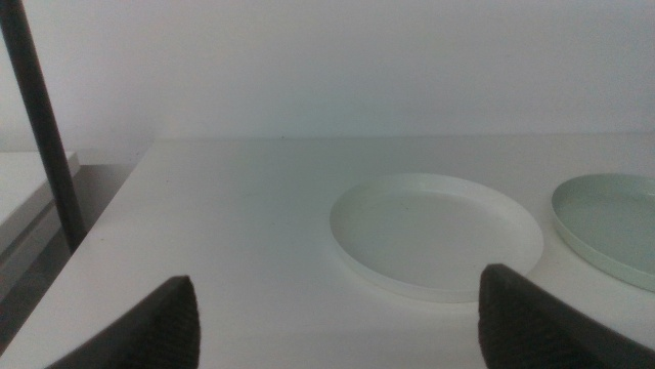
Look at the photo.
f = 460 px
According to the wrist camera, the dark post sits relative to the claw's center line at 4.1 centimeters up.
The remaining forward travel before the fingers are even with the dark post is 27.8 centimeters.
The left/right displacement of the dark post relative to the tool tip is 24.1 centimeters left.
